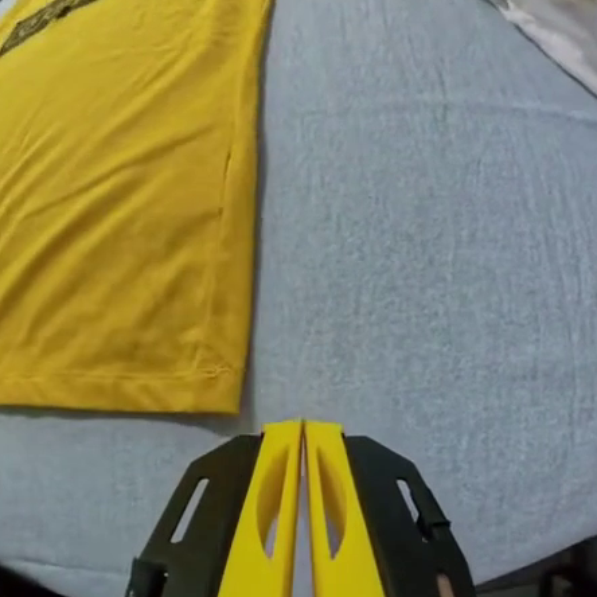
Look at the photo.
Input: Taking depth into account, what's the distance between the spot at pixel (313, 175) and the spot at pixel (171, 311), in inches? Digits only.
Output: 4.9
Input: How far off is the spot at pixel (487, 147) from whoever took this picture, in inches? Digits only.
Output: 9.3
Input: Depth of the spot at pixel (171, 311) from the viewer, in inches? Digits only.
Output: 9.1
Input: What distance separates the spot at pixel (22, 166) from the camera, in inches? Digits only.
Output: 12.7
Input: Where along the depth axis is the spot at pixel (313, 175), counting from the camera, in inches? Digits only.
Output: 9.8
